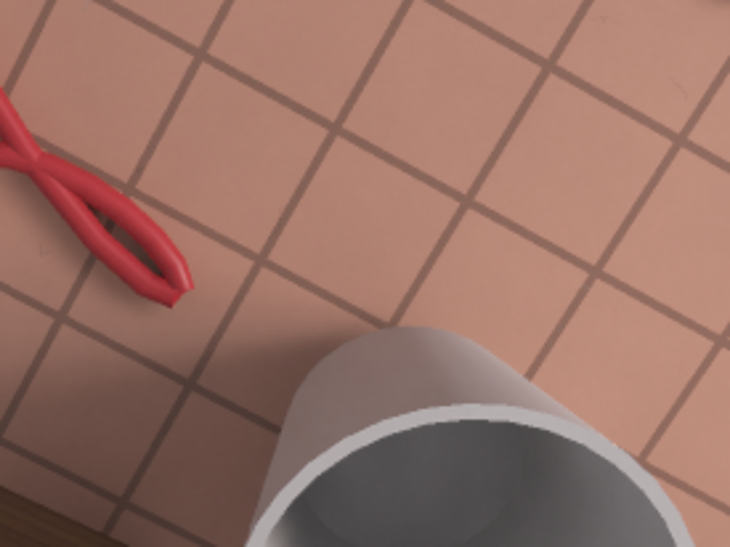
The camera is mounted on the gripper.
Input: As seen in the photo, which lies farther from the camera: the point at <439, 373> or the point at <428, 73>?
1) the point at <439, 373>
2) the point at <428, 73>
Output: 2
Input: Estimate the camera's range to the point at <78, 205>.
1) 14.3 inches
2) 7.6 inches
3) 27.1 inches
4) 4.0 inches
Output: 1
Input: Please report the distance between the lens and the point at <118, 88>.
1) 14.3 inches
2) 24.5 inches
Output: 1
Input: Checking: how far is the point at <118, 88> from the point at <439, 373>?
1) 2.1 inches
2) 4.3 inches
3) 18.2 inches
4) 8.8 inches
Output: 2
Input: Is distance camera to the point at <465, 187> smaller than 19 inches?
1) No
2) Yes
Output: 2
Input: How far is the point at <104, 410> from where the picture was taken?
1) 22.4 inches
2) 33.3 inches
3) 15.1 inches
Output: 3
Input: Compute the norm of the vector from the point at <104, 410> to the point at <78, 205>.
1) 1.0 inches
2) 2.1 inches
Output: 2
